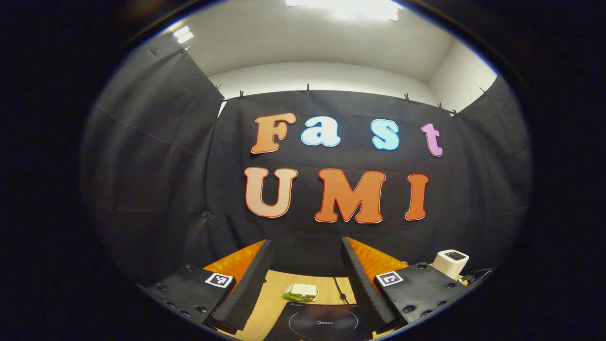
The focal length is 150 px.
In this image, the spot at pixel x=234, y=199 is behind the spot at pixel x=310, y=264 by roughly 6 inches.
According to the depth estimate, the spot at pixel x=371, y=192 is 26 inches from the camera.
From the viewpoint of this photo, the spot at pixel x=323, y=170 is 29 inches away.
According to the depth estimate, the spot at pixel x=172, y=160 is 23 inches from the camera.
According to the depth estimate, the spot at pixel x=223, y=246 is 28 inches from the camera.
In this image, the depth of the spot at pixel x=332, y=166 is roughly 29 inches.
